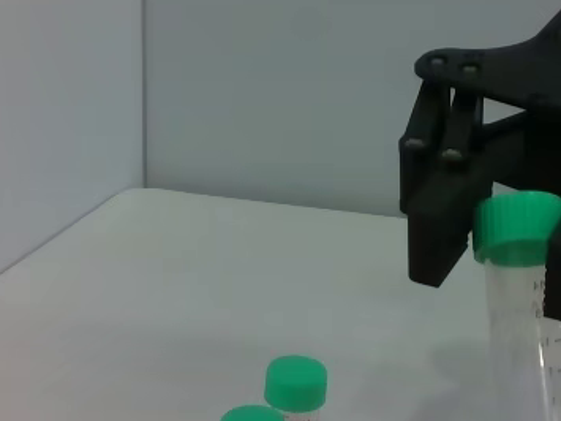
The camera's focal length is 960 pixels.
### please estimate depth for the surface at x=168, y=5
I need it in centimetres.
About 82.2 centimetres.

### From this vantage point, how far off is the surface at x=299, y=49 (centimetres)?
Around 80.8 centimetres.

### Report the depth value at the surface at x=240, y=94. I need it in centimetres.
The depth is 83.4 centimetres.

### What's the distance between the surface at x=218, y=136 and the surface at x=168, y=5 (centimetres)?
They're about 12.1 centimetres apart.

